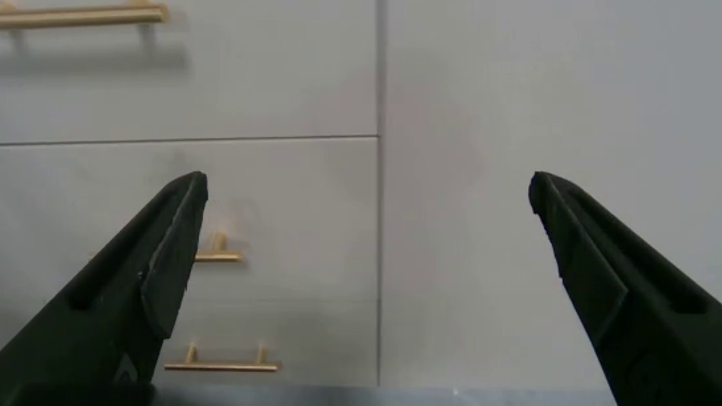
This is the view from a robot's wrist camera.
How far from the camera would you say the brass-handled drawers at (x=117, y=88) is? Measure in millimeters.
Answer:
308 millimeters
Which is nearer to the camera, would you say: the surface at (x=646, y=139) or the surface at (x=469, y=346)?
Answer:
the surface at (x=646, y=139)
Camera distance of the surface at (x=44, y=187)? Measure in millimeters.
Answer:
374 millimeters
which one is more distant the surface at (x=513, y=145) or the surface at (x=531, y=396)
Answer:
the surface at (x=531, y=396)
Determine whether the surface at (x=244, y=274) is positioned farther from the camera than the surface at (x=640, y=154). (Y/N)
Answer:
Y
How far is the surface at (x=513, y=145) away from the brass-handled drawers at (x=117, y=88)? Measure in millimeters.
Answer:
312 millimeters
